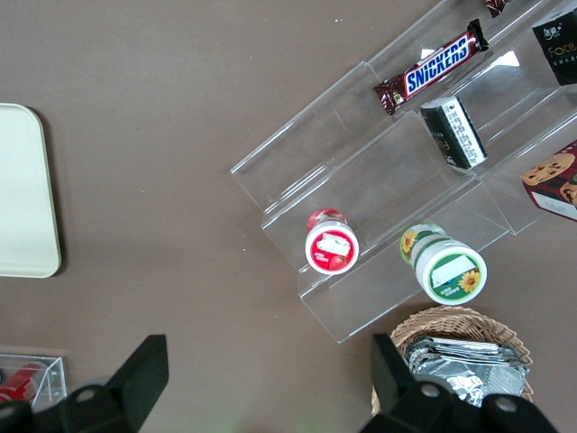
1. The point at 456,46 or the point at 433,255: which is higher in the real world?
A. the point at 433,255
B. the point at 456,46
A. the point at 433,255
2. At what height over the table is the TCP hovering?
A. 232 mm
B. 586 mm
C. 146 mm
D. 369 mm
D. 369 mm
